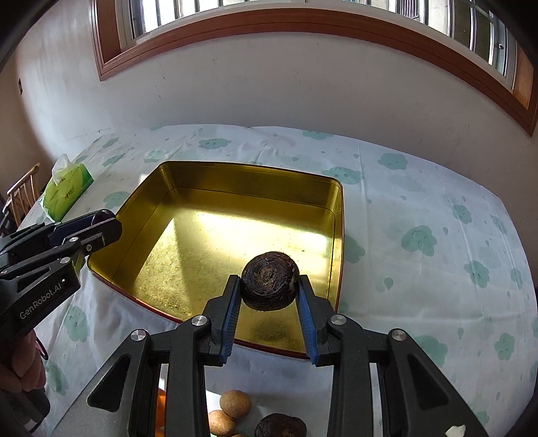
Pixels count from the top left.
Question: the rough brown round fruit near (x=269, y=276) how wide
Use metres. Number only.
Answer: 0.030

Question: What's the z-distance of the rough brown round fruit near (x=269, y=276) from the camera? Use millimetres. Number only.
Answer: 111

